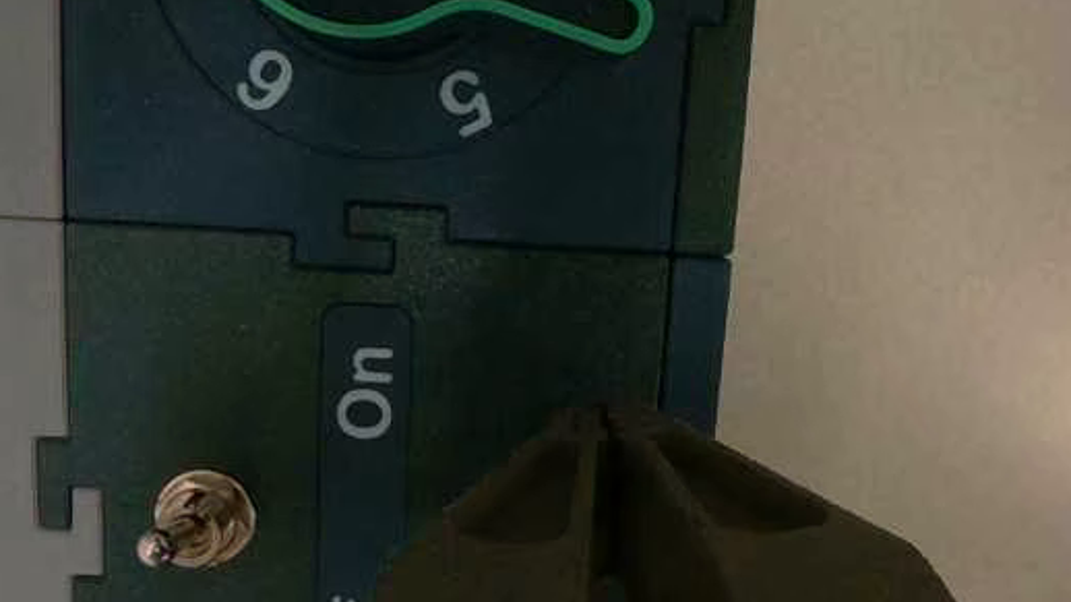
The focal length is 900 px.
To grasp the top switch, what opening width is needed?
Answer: 1.7 centimetres
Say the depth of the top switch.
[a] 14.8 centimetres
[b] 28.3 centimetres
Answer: [a] 14.8 centimetres
